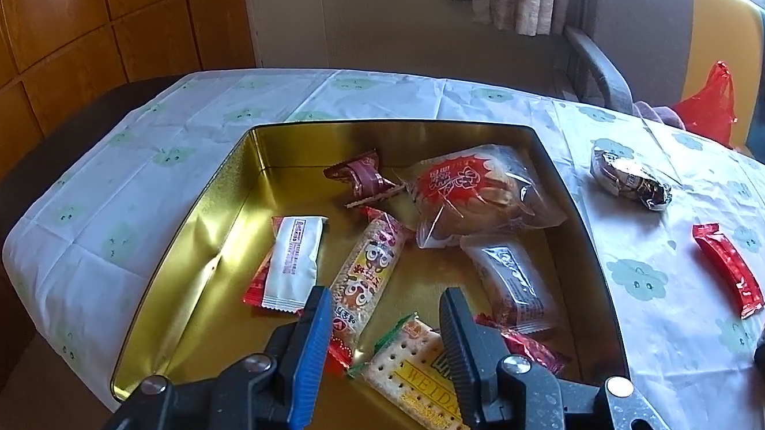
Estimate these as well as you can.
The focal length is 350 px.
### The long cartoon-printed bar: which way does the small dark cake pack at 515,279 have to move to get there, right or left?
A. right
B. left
B

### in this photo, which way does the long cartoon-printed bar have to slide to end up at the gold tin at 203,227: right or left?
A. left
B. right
A

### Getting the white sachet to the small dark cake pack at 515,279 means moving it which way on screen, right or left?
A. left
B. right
B

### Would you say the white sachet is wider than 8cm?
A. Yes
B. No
B

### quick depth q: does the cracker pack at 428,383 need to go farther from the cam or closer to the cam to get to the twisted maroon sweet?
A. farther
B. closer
A

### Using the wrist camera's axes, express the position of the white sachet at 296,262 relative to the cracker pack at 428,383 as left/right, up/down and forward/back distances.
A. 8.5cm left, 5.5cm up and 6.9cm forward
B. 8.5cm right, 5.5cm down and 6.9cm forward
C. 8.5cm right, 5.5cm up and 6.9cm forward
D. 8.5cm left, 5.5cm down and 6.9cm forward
A

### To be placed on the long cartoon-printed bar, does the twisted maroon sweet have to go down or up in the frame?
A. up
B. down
B

